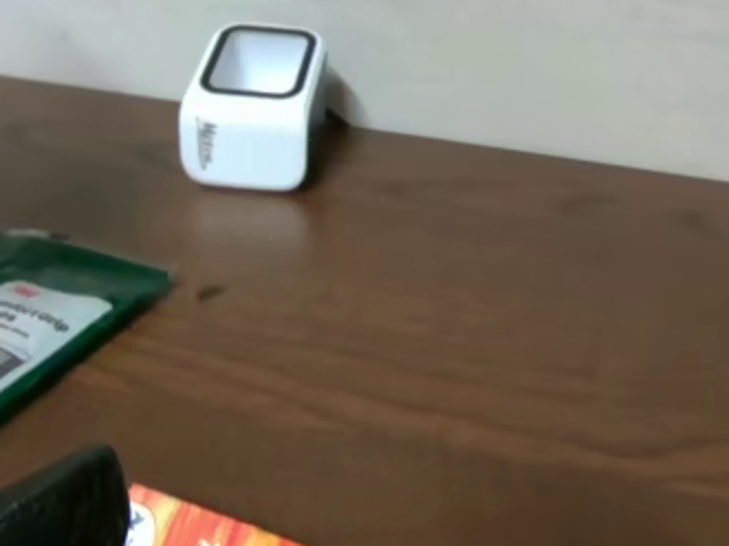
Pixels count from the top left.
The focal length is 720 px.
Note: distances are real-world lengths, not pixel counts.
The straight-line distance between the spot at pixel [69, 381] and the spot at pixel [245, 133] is 21 centimetres.
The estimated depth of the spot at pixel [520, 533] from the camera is 28 centimetres.
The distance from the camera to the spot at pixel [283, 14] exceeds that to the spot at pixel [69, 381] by 24 centimetres.
